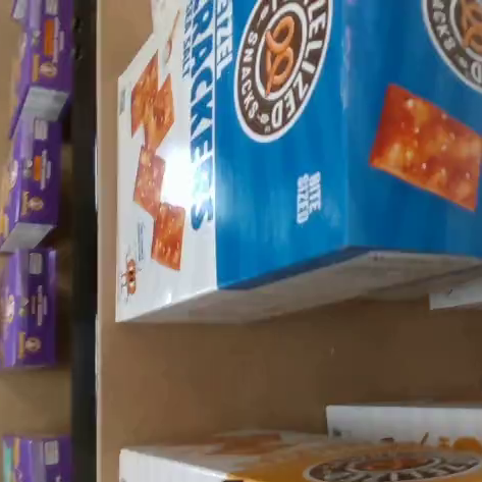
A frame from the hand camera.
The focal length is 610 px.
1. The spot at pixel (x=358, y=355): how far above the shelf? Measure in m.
0.000 m
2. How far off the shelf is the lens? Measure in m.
0.331 m
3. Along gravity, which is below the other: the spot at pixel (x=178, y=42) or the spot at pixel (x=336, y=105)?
The spot at pixel (x=178, y=42)
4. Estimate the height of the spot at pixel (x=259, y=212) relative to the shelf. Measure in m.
0.165 m
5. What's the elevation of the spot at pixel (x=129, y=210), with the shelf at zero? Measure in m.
0.030 m
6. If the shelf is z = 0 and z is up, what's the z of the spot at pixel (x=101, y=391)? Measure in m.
0.000 m
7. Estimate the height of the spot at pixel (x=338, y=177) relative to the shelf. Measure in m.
0.208 m
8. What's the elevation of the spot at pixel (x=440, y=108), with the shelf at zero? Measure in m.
0.218 m
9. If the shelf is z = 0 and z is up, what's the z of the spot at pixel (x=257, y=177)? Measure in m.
0.164 m
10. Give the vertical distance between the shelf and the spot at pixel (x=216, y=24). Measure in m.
0.134 m
